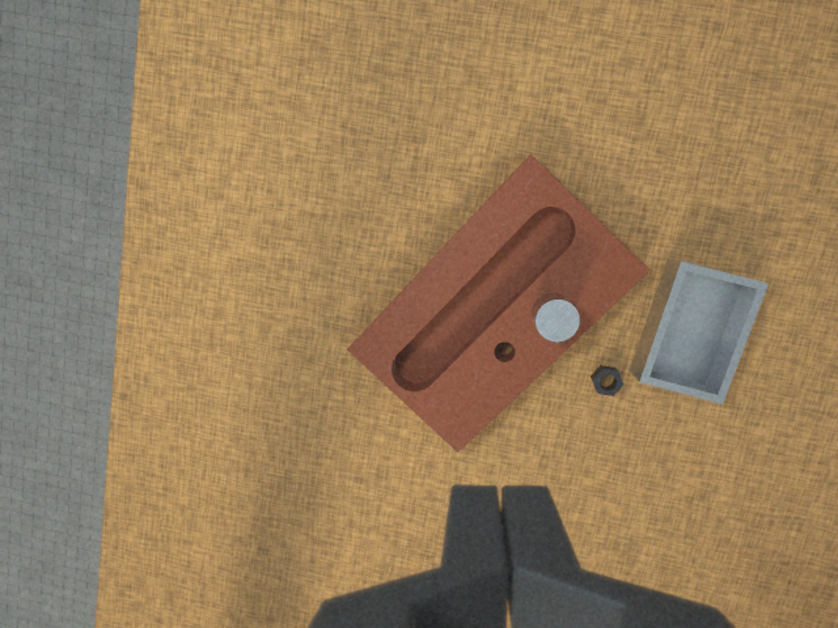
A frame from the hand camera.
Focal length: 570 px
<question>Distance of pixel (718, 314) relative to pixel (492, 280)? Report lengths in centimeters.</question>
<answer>15.9 centimetres</answer>
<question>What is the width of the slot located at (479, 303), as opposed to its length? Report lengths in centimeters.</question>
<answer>3.3 centimetres</answer>
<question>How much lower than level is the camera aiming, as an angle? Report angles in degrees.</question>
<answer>78 degrees</answer>
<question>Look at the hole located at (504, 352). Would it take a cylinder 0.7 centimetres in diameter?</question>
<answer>Yes</answer>
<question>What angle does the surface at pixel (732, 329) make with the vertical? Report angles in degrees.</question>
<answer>1 degree</answer>
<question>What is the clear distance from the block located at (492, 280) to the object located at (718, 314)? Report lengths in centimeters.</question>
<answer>1.5 centimetres</answer>
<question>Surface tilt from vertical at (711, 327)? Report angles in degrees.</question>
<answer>90 degrees</answer>
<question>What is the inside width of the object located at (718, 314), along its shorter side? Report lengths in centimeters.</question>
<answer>4.7 centimetres</answer>
